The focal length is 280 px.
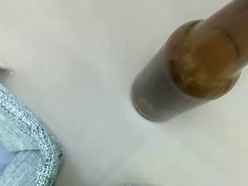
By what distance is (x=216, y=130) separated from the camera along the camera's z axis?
0.285 meters

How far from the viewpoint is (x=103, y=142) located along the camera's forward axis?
25.8 centimetres

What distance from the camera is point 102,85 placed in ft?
0.890

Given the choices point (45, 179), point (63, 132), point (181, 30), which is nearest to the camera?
point (45, 179)

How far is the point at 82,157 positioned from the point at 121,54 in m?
0.109

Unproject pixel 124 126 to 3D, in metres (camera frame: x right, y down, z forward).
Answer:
(0.000, 0.032, 0.266)

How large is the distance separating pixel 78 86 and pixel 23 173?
98 millimetres

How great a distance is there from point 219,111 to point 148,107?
0.093 m

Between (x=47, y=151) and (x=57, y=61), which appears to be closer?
(x=47, y=151)

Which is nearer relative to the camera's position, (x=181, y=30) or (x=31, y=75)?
(x=181, y=30)

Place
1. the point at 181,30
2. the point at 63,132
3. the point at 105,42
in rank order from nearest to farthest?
the point at 181,30 → the point at 63,132 → the point at 105,42

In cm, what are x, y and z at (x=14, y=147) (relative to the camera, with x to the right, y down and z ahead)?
(-9.3, 4.5, 22.1)

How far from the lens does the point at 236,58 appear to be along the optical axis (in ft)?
0.463

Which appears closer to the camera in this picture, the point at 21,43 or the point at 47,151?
the point at 47,151

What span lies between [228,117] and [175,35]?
15.4 cm

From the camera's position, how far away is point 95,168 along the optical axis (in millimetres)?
250

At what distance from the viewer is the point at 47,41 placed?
10.68 inches

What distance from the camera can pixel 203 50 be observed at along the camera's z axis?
0.506 feet

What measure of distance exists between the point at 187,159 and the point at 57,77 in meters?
0.152

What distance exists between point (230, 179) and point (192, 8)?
198mm

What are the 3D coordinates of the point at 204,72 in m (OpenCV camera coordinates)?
(0.047, -0.012, 0.160)

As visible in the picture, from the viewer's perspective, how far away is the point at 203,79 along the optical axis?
0.163m

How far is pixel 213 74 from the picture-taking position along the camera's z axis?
158mm
